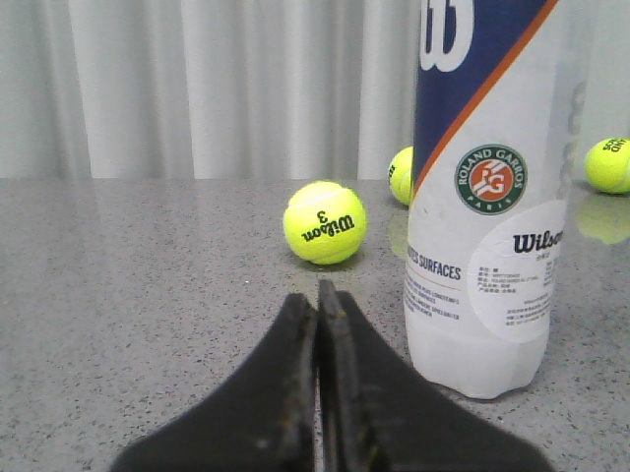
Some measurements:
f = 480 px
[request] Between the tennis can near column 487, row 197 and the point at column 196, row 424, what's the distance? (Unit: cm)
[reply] 17.2 centimeters
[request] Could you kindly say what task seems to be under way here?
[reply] The gripper seems to be getting ready to pick up one of the items on the surface, though which one isn't clear.
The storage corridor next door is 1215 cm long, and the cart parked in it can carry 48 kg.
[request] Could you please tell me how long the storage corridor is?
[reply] The storage corridor is 1215 cm long.
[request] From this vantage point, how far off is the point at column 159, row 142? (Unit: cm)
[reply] 68.2 centimeters
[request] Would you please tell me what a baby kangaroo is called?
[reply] A baby kangaroo is called a joey.
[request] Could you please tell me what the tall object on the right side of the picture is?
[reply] It is a white and dark blue Wilson tennis ball can with a Roland Garros logo.
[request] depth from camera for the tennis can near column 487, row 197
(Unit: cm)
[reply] 20.7 centimeters
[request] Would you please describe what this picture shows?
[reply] A dark gripper points toward a speckled grey surface holding a Roland Garros tennis ball can and three yellow-green tennis balls, with a white ribbed backdrop behind them.
